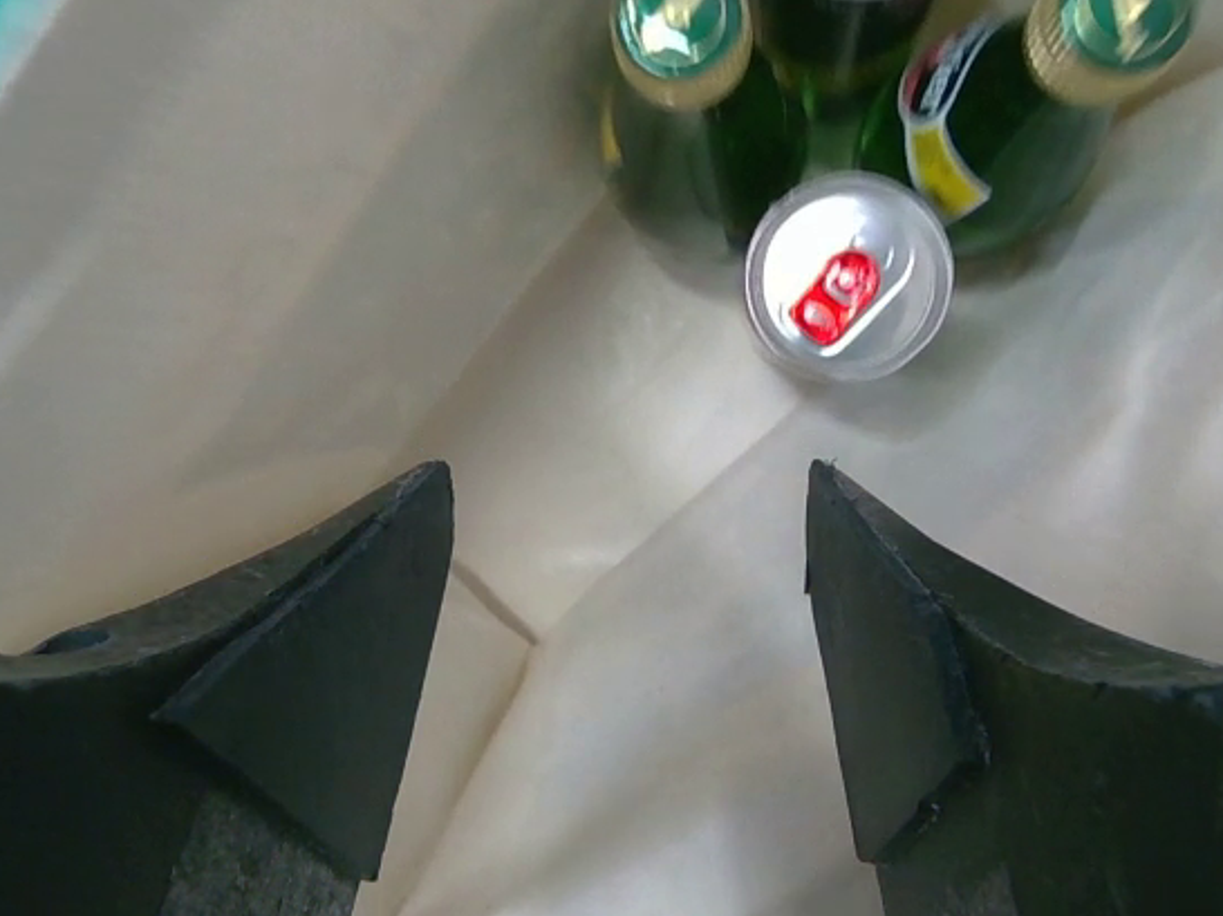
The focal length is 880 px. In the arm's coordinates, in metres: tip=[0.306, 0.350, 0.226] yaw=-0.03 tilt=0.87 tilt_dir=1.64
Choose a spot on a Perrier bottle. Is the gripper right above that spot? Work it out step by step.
Perrier bottle: pixel (993, 124)
Going straight down, the gripper lands at: (706, 415)
Error right in the picture: about 0.080 m
Error up in the picture: about 0.080 m
Picture right, in the arm's axes = (cos(yaw), sin(yaw)) = (cos(-0.03), sin(-0.03)) = (1.000, -0.030)
Picture up, in the arm's axes = (-sin(yaw), cos(yaw)) = (0.030, 1.000)
Move = error right * picture right + error up * picture up = 0.080 * (1.000, -0.030) + 0.080 * (0.030, 1.000) = (0.082, 0.078) m
New position = tip + move = (0.306, 0.350) + (0.082, 0.078) = (0.388, 0.428) m
Distance to move = sqrt(0.082^2 + 0.078^2) = 0.113 m
Lined up (within 0.02 m)? 0.113 >= 0.02, so no
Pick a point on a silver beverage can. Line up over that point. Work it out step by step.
Silver beverage can: pixel (850, 256)
Going straight down, the gripper lands at: (706, 415)
Error right in the picture: about 0.046 m
Error up in the picture: about 0.048 m
Picture right, in the arm's axes = (cos(yaw), sin(yaw)) = (cos(-0.03), sin(-0.03)) = (1.000, -0.030)
Picture up, in the arm's axes = (-sin(yaw), cos(yaw)) = (0.030, 1.000)
Move = error right * picture right + error up * picture up = 0.046 * (1.000, -0.030) + 0.048 * (0.030, 1.000) = (0.047, 0.047) m
New position = tip + move = (0.306, 0.350) + (0.047, 0.047) = (0.353, 0.397) m
Distance to move = sqrt(0.047^2 + 0.047^2) = 0.066 m
Lined up already (within 0.02 m)? 0.066 >= 0.02, so no
